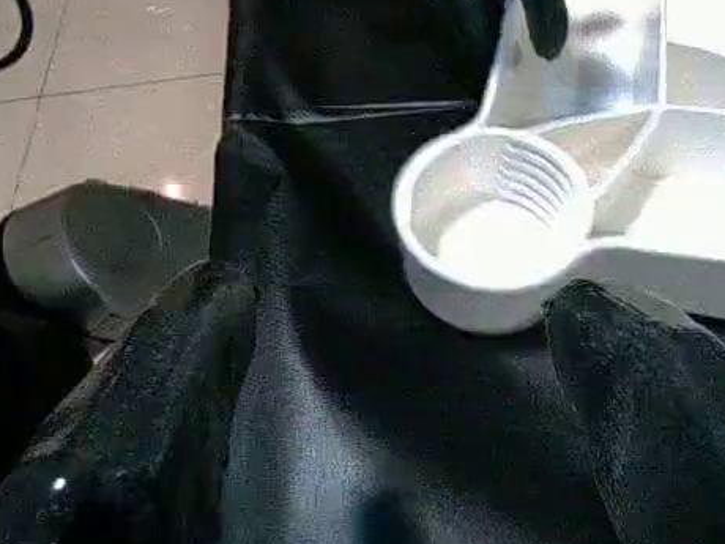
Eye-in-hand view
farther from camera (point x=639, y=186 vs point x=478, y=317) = point x=639, y=186
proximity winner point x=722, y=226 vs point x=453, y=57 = point x=722, y=226
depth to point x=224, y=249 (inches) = 8
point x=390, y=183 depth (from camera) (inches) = 9
